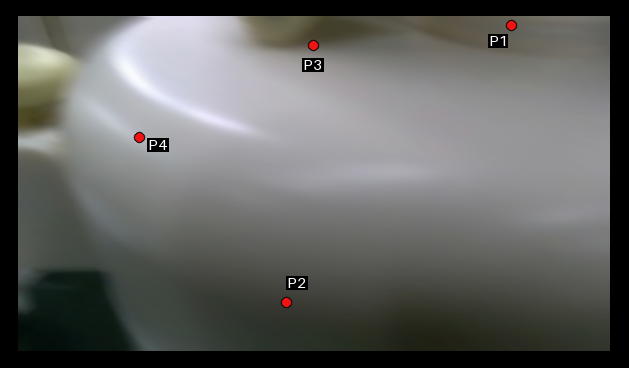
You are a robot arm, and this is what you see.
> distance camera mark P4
2 in
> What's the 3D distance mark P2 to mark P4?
1 in
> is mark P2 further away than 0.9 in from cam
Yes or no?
yes
